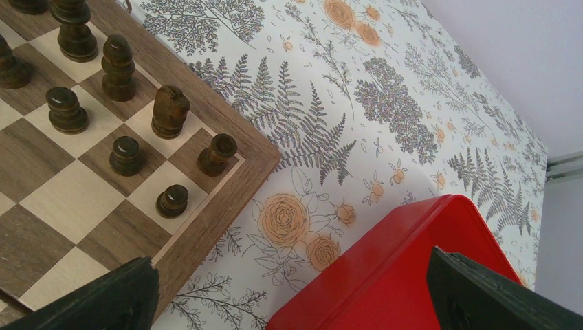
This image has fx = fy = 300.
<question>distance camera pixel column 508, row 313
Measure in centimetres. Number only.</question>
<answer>6.4</answer>
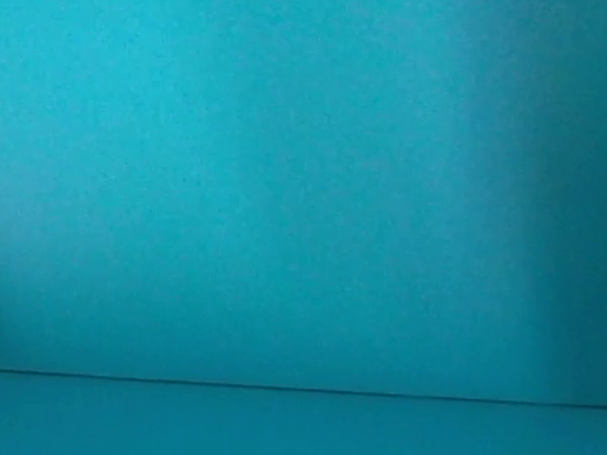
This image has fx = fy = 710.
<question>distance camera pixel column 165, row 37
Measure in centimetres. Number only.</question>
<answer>13.0</answer>
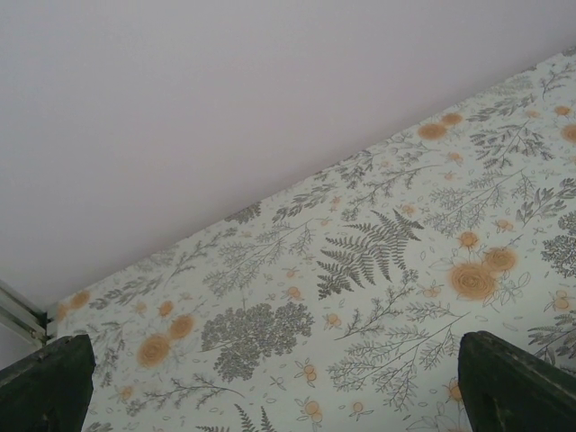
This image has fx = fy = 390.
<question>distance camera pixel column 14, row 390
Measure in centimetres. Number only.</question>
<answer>6.5</answer>
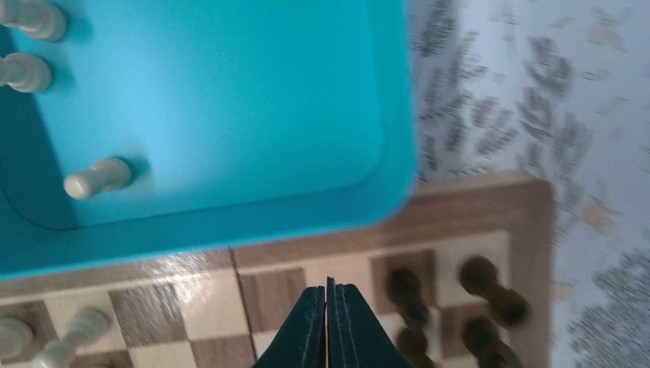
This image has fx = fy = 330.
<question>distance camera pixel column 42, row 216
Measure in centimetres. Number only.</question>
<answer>16.1</answer>
